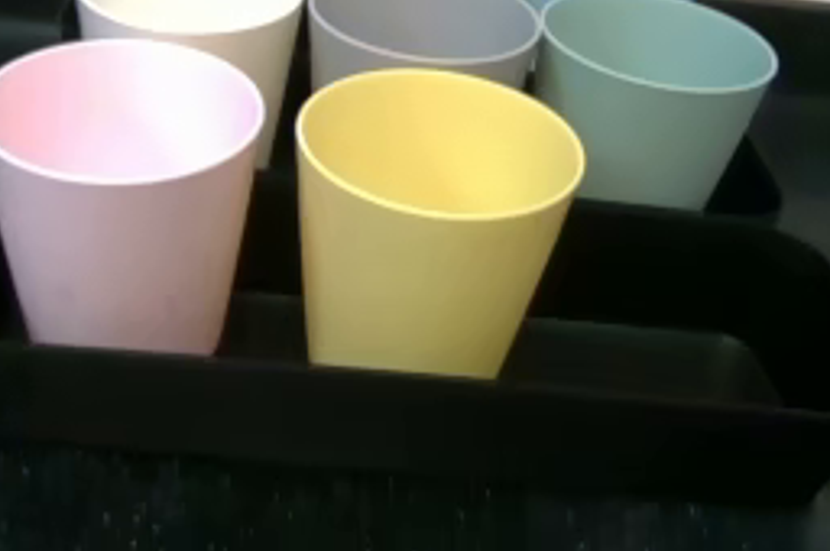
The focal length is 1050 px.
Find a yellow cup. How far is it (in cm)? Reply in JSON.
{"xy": [439, 157], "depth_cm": 31.8}
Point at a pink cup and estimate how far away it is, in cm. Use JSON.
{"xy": [115, 121], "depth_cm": 31.8}
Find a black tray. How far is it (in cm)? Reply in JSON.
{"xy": [663, 335], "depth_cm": 35.5}
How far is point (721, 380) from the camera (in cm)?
33.9
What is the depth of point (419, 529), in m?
0.280
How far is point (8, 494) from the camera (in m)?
0.279
